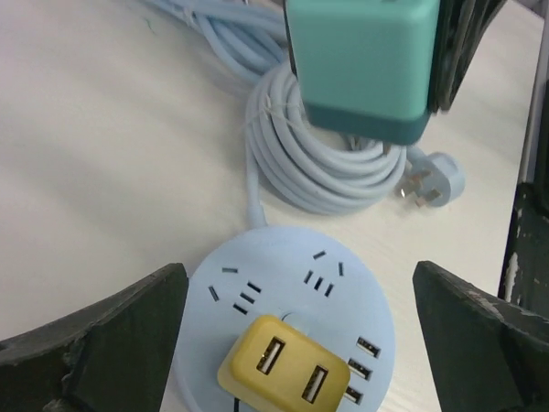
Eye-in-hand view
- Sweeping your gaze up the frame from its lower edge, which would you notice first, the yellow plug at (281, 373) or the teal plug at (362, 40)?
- The yellow plug
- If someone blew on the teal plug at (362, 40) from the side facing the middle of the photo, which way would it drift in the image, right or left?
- Right
